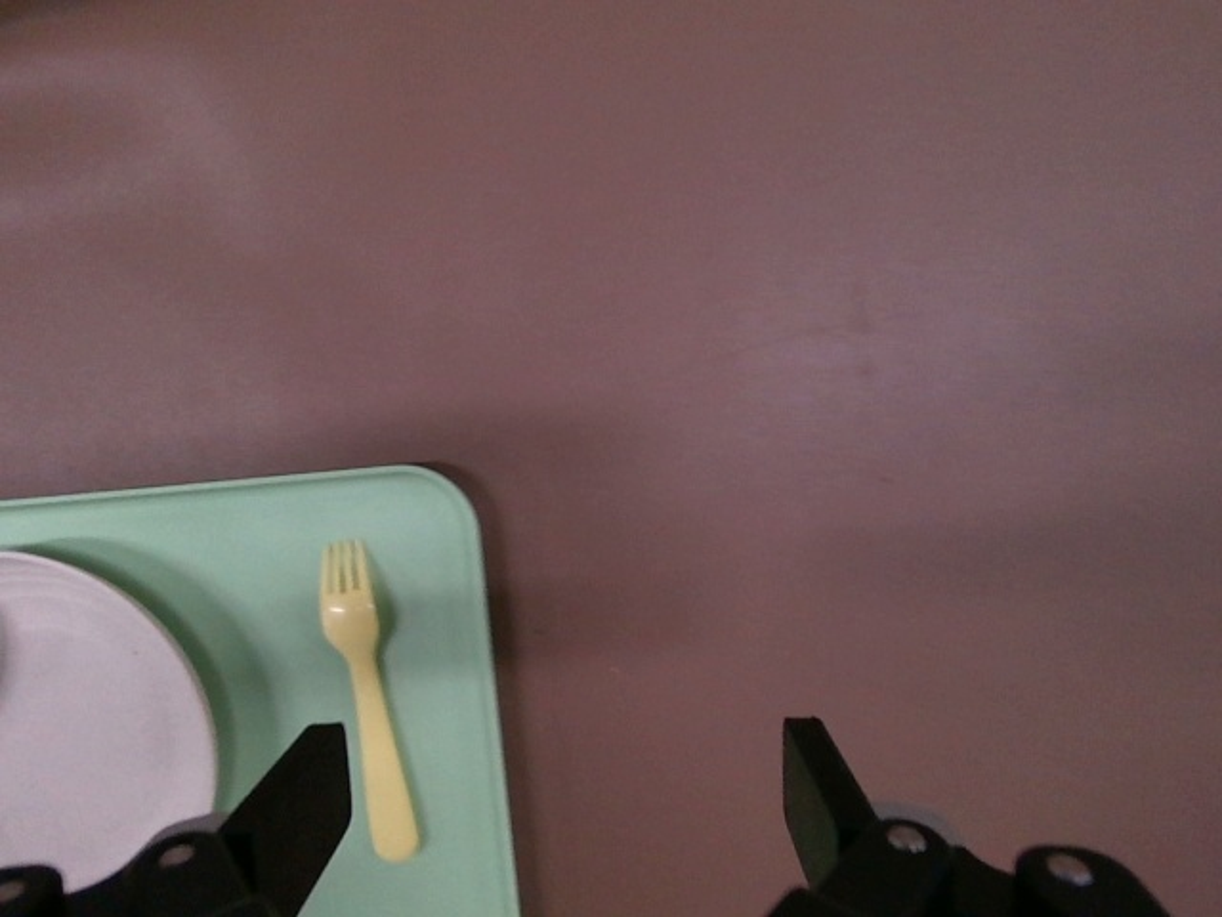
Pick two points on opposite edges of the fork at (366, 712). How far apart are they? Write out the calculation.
Real size ≈ 15.8 cm
Edge pixels: (335, 542), (394, 859)
Size in the image = √((394 − 335)² + (859 − 542)²) = 322 px
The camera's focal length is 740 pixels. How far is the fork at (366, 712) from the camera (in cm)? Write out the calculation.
Distance from the camera = focal length × real size / size in the image = 740 × 15.8 / 322 = 36.3 cm
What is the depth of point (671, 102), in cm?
33.4
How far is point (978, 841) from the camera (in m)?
0.36
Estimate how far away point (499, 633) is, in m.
0.35
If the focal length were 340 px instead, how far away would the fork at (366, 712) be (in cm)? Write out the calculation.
Distance from the camera = focal length × real size / size in the image = 340 × 15.8 / 322 = 16.7 cm
